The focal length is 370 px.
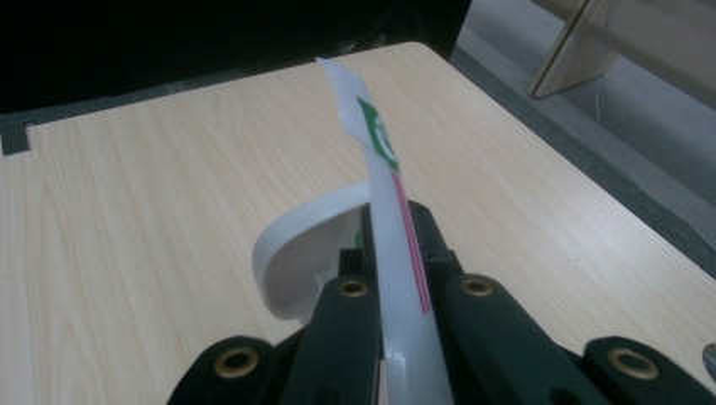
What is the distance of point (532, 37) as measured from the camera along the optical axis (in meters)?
1.963

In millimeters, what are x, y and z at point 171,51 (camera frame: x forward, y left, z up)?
(641, 326, 269)

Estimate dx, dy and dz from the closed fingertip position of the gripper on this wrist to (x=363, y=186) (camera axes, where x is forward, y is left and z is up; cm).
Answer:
(3.6, 0.6, 1.5)

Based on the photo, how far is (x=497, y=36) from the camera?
201.3 cm

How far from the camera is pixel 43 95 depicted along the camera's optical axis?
0.578 metres

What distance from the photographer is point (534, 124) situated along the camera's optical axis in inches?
62.54

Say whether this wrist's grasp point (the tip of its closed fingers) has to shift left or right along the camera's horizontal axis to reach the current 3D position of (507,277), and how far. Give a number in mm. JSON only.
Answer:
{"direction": "right", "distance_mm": 132}

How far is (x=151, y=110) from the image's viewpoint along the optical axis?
0.422 metres

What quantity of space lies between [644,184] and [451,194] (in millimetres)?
1470

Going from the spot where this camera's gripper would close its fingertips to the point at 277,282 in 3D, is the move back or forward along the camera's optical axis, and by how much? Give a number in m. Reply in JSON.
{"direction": "forward", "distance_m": 0.040}

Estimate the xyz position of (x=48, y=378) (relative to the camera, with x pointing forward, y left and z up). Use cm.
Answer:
(25.0, 21.2, -12.0)

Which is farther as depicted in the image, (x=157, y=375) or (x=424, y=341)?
(x=157, y=375)

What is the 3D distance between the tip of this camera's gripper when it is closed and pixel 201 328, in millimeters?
230

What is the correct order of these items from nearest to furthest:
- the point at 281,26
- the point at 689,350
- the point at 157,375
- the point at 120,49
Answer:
the point at 157,375 → the point at 689,350 → the point at 120,49 → the point at 281,26

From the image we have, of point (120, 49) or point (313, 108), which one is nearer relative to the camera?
point (313, 108)

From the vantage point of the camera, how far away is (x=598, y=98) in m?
1.767

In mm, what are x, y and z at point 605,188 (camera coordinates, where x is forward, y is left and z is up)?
(1397, -956, 62)

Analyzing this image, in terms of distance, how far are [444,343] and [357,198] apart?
83mm

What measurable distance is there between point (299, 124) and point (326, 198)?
313mm

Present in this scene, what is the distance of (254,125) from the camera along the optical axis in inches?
16.80

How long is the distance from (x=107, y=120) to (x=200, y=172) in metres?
0.136

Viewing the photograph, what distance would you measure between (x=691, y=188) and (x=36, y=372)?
6.492 ft

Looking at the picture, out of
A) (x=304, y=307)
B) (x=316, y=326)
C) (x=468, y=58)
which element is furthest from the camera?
(x=468, y=58)

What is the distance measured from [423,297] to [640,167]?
1.838 m

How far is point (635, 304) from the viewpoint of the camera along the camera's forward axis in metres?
0.340

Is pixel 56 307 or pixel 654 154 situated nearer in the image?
pixel 56 307

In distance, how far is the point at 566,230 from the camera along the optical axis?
15.18 inches
